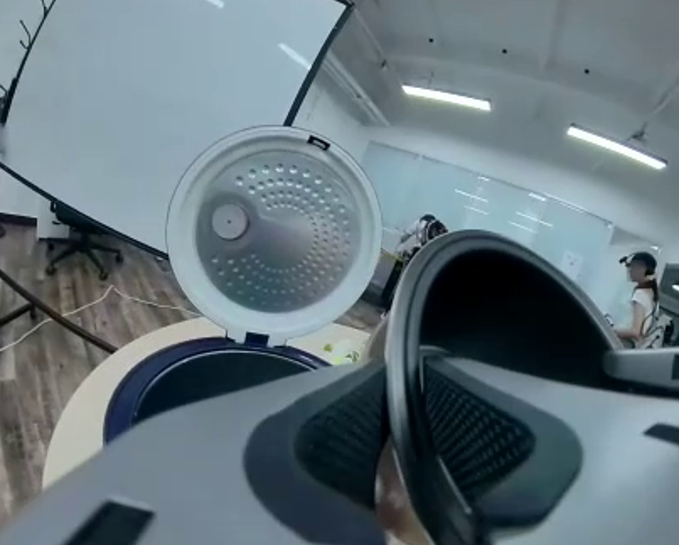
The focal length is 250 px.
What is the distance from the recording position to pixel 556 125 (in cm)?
257.3

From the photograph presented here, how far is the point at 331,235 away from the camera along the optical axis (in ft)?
1.12

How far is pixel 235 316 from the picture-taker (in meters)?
0.33

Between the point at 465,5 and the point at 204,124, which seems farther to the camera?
the point at 465,5

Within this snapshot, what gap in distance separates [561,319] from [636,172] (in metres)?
4.77

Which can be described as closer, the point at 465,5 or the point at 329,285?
the point at 329,285

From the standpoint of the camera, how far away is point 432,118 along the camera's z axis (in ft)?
12.04

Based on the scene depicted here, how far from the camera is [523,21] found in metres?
1.42

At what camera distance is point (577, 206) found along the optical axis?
8.461 feet

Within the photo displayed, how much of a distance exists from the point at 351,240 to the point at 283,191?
4.40 inches

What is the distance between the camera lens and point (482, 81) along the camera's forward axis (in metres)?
2.66

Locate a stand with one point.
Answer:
[133,118]

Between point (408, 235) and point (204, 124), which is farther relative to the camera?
point (408, 235)

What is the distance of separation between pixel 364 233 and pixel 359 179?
0.08m

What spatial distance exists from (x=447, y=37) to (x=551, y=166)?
97.46 inches

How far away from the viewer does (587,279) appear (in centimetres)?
259.0

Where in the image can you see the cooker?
[191,378]

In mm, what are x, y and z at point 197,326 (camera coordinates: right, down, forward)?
(-368, 144, 653)

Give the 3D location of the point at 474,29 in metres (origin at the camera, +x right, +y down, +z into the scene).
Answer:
(1.475, -2.935, 1.921)
